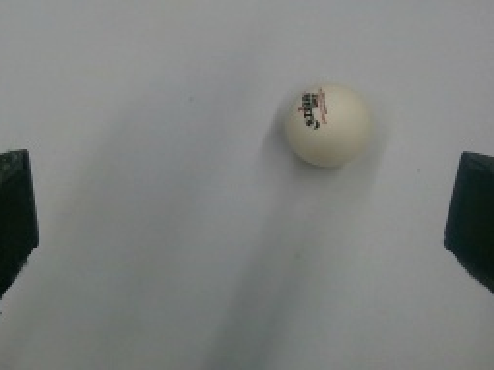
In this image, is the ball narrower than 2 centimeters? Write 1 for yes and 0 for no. 0
